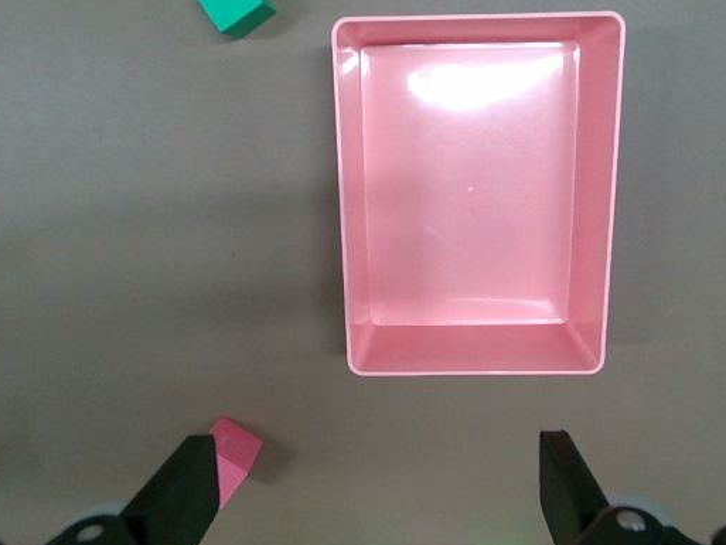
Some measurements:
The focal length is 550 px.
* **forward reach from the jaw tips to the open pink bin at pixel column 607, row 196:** 32 centimeters
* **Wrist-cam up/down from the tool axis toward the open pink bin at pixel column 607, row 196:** up
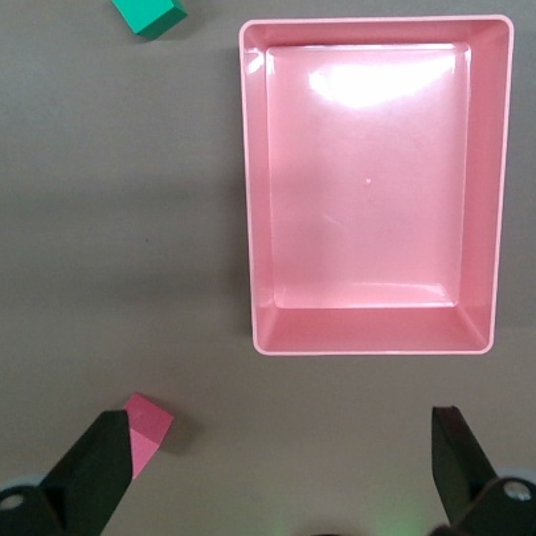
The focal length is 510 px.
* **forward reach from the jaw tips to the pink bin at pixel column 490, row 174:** 34 centimeters
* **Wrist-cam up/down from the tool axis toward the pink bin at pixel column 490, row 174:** up
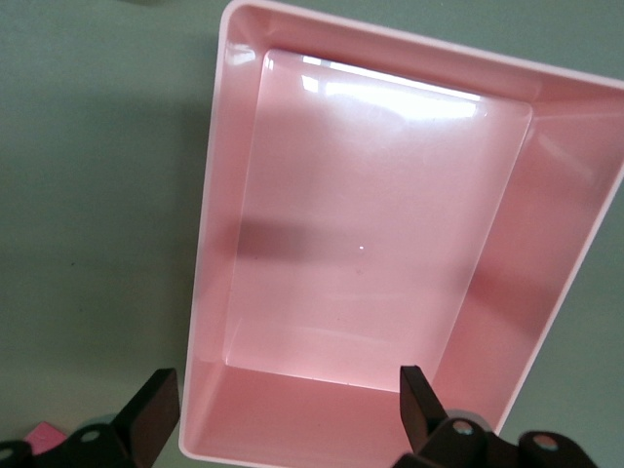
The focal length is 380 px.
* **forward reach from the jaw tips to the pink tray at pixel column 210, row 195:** 7 centimeters
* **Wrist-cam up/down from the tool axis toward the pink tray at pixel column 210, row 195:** up
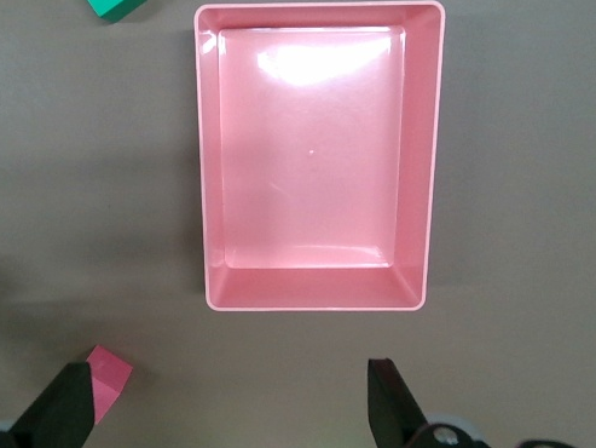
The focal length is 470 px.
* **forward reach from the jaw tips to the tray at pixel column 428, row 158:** 32 centimeters
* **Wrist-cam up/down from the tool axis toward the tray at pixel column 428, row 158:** up
